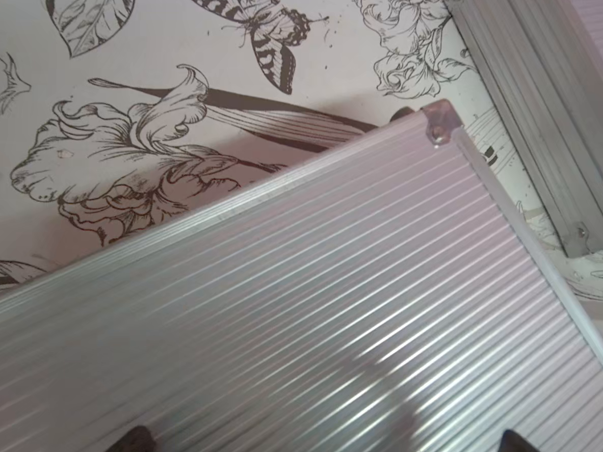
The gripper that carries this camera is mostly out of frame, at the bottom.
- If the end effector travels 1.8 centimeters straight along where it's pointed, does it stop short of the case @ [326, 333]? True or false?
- True.
